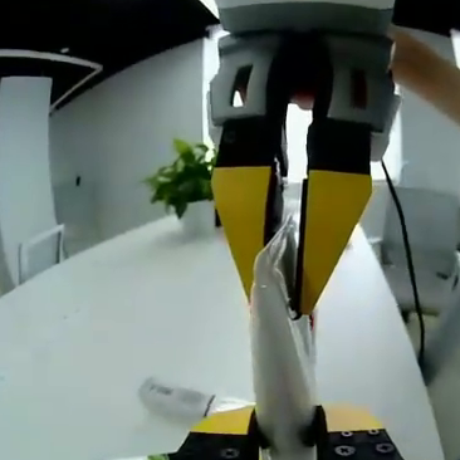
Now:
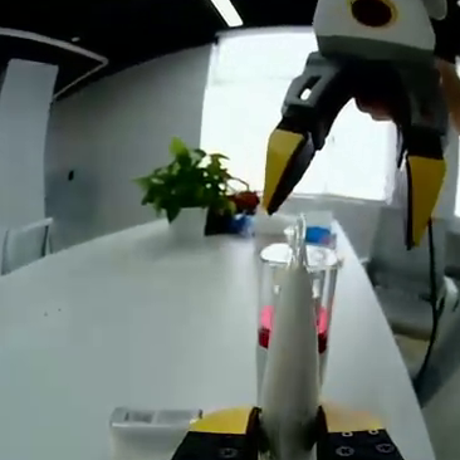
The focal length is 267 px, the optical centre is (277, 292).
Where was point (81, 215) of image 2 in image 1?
[92, 218]
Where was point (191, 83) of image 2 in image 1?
[187, 80]
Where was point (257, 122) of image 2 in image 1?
hidden
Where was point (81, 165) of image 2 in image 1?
[86, 170]
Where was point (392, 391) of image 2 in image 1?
[397, 368]
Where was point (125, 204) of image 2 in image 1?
[134, 204]
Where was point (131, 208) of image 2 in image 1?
[141, 207]
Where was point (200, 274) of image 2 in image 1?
[212, 266]
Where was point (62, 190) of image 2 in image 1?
[70, 196]
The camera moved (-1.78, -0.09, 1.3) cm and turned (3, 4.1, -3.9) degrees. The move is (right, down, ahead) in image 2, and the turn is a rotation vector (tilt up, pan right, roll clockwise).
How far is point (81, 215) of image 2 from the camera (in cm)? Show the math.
Same point in image 1: (92, 218)
Lens distortion: too large to triangulate
Depth ≈ 220.9 cm
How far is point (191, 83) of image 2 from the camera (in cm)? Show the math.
Same point in image 1: (187, 80)
Lens distortion: too large to triangulate
Depth ≈ 177.0 cm
